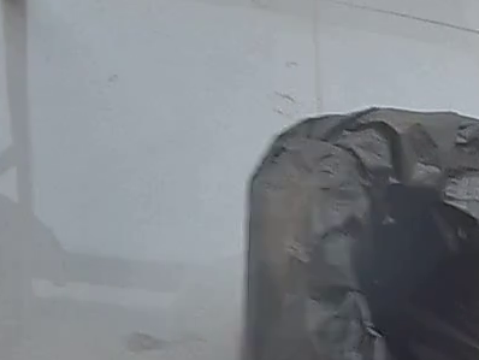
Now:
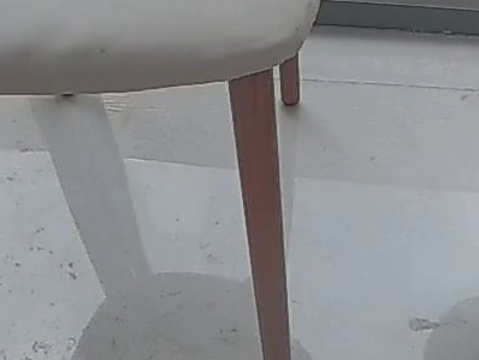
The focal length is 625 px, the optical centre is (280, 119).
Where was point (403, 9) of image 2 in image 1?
out of view
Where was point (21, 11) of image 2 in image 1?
out of view
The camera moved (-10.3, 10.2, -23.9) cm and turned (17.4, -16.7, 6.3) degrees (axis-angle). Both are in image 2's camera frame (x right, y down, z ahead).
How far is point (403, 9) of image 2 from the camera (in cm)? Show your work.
Same point in image 1: out of view, so can't triangulate
Estimated depth ≈ 102.4 cm
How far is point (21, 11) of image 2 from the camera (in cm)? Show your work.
Same point in image 1: out of view, so can't triangulate
Estimated depth ≈ 32.9 cm
